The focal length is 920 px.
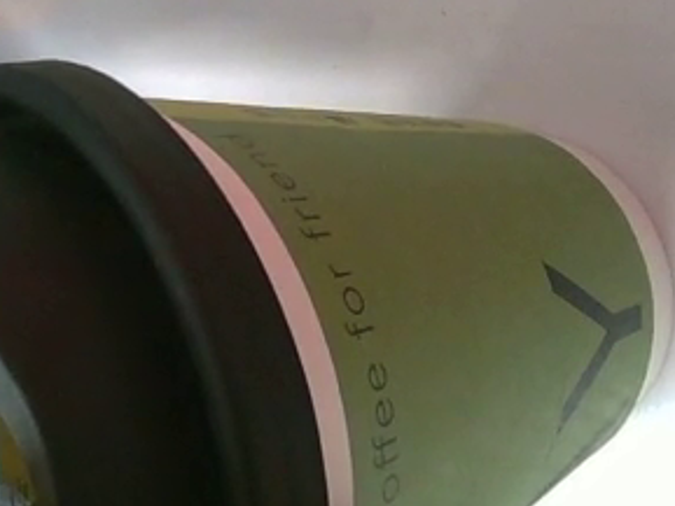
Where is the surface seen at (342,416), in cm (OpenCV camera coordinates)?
(0.0, 1.5, 8.5)

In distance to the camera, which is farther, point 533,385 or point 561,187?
point 561,187

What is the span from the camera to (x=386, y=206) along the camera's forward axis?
0.105 meters

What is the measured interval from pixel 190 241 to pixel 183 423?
0.016 m

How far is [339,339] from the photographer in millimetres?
88

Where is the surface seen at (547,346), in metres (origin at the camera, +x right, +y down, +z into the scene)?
(0.026, 0.012, 0.122)

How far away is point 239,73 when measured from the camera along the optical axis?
228 mm

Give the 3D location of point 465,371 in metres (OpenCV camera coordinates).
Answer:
(0.014, 0.013, 0.104)

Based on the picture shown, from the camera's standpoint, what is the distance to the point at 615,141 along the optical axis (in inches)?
6.60

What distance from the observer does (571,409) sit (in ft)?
0.426

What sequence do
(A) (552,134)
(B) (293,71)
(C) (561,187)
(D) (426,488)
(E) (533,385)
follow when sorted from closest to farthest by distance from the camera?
(D) (426,488)
(E) (533,385)
(C) (561,187)
(A) (552,134)
(B) (293,71)

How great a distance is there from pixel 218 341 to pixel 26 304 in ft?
0.054

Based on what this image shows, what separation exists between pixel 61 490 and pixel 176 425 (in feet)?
0.037

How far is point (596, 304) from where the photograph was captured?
13.6 cm

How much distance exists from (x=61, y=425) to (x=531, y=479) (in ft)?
0.236

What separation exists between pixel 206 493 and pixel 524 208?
67mm

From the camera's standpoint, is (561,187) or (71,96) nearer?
(71,96)

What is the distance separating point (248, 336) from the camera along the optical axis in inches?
3.09

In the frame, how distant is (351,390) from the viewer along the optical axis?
0.087 meters

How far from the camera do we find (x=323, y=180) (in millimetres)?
101

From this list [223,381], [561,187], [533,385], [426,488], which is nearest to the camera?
[223,381]

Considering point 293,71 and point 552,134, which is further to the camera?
point 293,71
